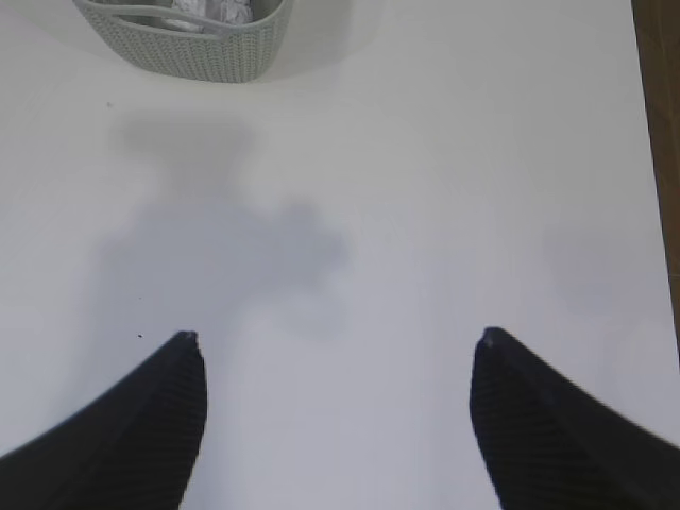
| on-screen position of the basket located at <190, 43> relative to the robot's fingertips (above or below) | Above. |
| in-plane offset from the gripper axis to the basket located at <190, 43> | 0.093 m left, 0.044 m up. |
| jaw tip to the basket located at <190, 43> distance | 0.298 m. |
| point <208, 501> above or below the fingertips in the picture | Below. |
